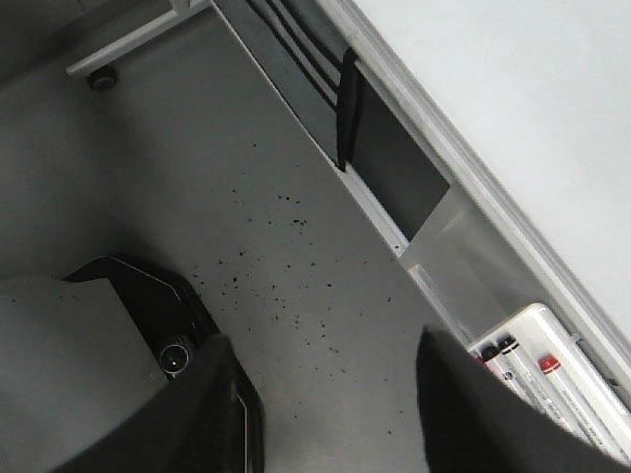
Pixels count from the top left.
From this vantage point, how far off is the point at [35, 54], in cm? 115.9 centimeters
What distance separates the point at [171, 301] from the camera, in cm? 97.8 centimeters
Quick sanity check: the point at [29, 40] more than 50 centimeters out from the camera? yes
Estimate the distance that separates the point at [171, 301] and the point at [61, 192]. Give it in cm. 37.5 centimeters
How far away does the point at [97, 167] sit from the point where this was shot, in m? 1.145 meters
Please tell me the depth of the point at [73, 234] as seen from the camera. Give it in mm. 1114 millimeters
